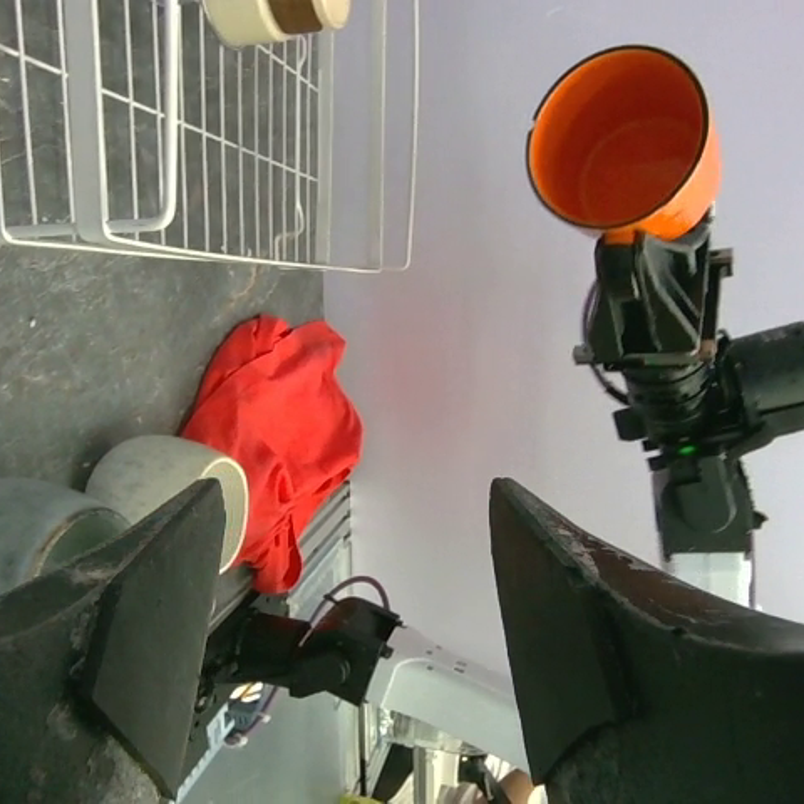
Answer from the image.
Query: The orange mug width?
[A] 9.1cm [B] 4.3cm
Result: A
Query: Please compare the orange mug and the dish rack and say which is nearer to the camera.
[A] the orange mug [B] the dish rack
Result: A
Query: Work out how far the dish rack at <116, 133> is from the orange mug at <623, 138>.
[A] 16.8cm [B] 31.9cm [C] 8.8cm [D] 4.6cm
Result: B
